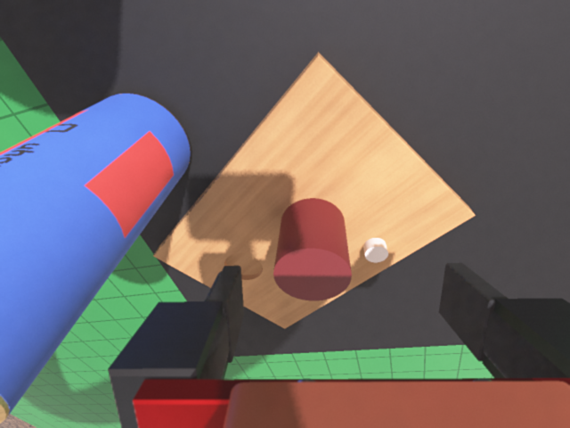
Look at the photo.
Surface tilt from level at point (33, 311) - 90°
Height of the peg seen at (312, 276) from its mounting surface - 4.2 centimeters
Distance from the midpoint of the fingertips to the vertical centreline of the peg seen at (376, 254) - 4.7 centimeters
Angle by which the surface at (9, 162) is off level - 90°
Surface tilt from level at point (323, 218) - 90°
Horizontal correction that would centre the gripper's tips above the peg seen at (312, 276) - 2.3 centimeters
